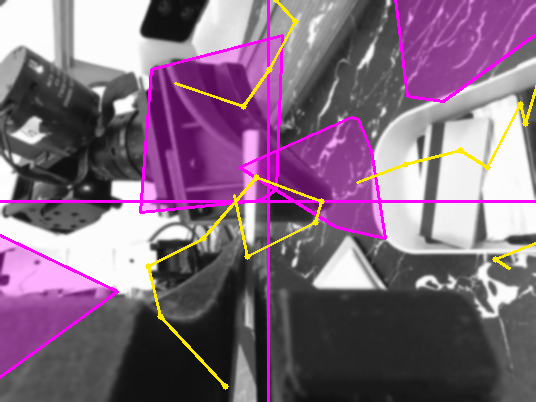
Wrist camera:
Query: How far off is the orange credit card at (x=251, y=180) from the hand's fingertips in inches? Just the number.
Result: 1.2
